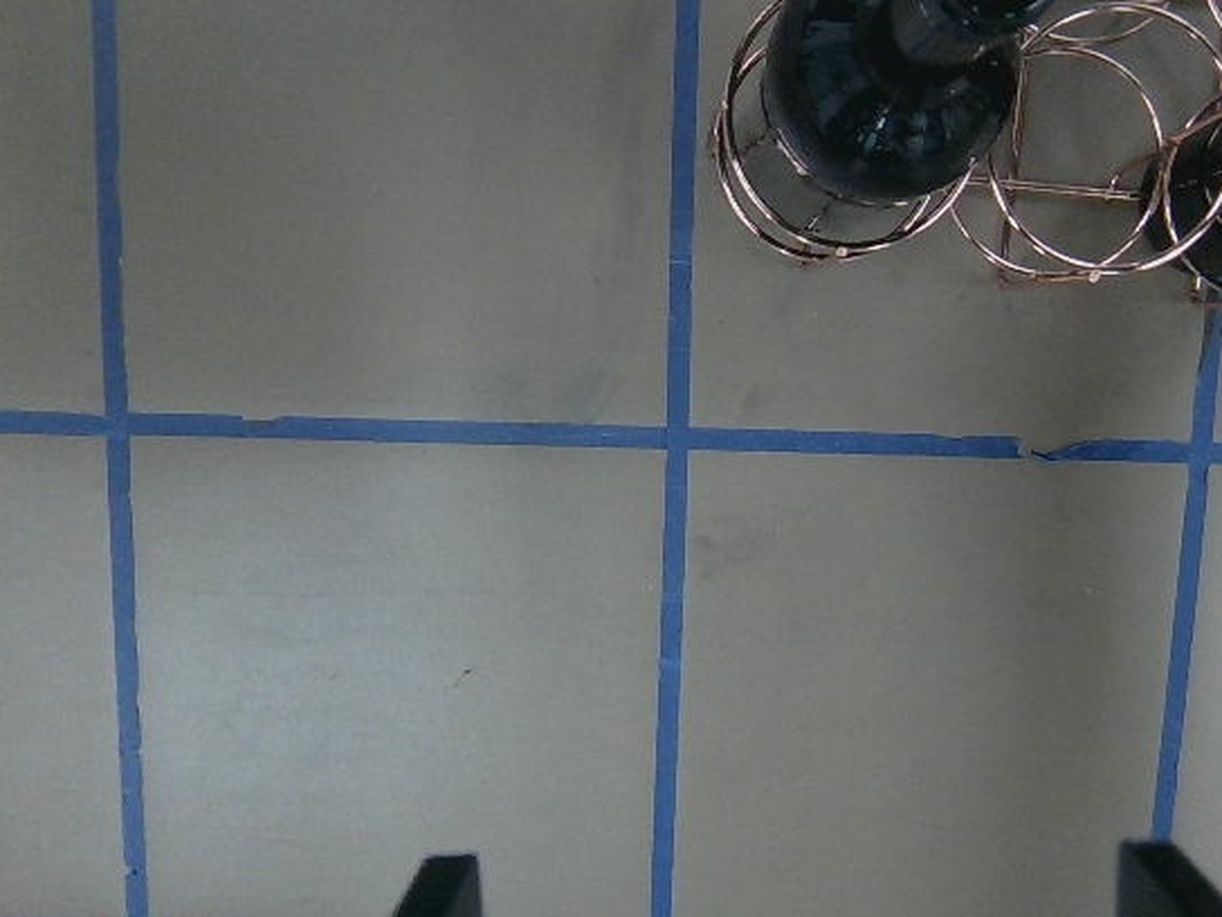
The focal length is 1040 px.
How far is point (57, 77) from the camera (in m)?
0.433
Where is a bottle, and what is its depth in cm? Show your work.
Position in the image: (892, 59)
Edge pixels: (764, 75), (1016, 75)
Size in the image = 1016 - 764 = 252 px
Physical size ~ 6.9 cm
Depth = focal length * physical size / size in the image = 1040 * 6.9 / 252 = 28.5 cm
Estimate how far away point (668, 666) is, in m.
0.479
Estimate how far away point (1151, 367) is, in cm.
46.7
